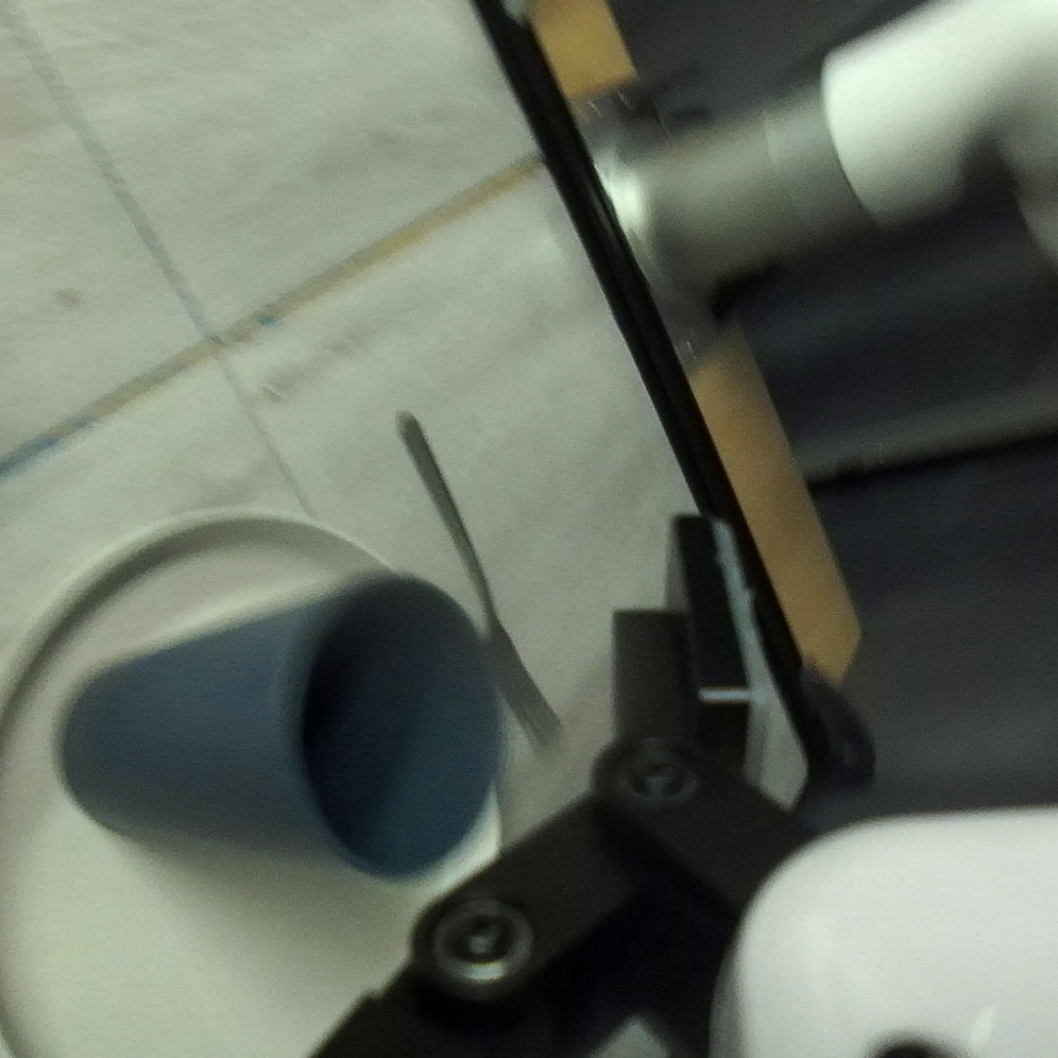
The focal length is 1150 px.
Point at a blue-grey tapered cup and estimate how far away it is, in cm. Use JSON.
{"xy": [291, 733], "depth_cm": 30.9}
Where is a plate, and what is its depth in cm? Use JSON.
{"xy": [171, 960], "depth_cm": 43.2}
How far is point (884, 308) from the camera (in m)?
1.04
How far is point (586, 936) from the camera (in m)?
0.10
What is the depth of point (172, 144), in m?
0.49
